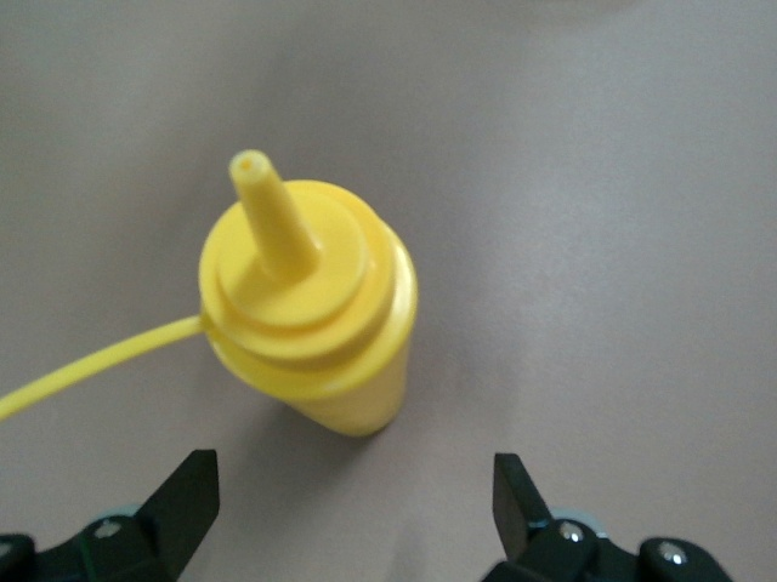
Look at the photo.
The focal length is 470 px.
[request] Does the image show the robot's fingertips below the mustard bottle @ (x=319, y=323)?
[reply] yes
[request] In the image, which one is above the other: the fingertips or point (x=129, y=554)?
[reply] the fingertips
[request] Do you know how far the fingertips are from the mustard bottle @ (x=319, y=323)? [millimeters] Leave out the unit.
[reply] 94
